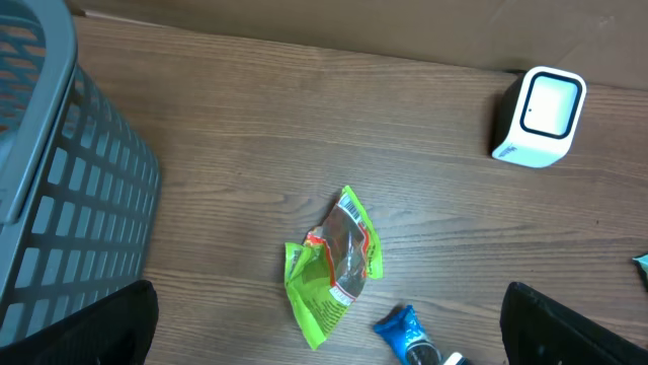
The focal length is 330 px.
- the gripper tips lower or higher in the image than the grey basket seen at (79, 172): Lower.
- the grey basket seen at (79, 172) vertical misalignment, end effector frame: Down: 4 cm.
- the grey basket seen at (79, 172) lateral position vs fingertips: Left: 21 cm.
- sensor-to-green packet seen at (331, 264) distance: 41 cm.
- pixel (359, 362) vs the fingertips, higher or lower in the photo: Lower.
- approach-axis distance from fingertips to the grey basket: 18 cm.
